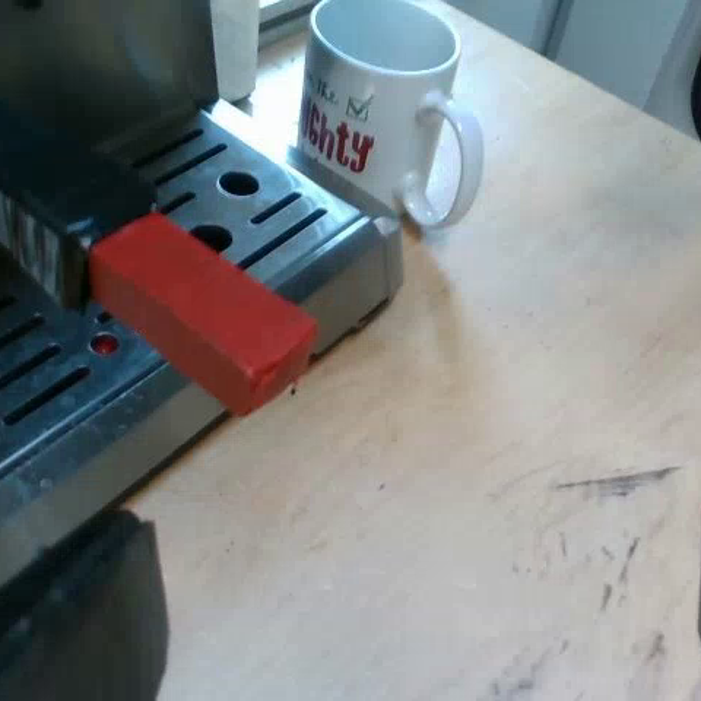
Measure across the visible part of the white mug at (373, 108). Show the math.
True size: about 9.2 cm
Edge pixels: (303, 102), (474, 119)
Size in pixels = sqrt((474 - 303)^2 + (119 - 102)^2) = 172 px
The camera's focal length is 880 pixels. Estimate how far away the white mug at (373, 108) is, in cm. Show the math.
Distance from the camera = focal length * true size / size in pixels = 880 * 9.2 / 172 = 47.1 cm
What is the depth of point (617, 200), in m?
0.57
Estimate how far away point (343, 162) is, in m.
0.48
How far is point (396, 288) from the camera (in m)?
0.45
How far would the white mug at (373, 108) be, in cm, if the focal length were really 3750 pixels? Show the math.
Distance from the camera = focal length * true size / size in pixels = 3750 * 9.2 / 172 = 200.6 cm
